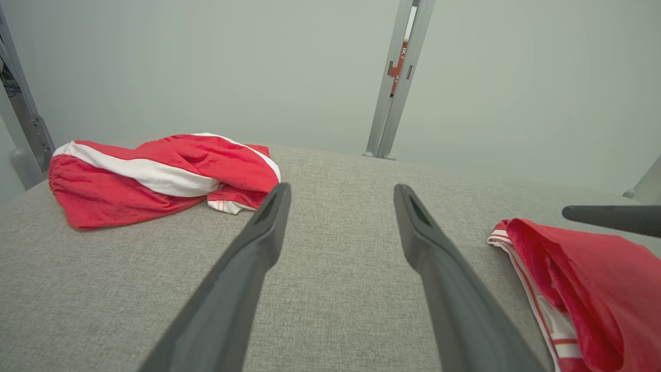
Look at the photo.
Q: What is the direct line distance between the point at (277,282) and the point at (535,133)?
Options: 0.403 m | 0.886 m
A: 0.886 m
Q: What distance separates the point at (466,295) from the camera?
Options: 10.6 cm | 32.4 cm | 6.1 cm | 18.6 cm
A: 6.1 cm
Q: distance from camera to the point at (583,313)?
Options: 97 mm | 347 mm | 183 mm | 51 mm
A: 183 mm
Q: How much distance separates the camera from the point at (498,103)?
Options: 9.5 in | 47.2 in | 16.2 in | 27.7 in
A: 27.7 in
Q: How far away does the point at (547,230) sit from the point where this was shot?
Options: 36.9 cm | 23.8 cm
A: 23.8 cm
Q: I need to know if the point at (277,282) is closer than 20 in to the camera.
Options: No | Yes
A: Yes
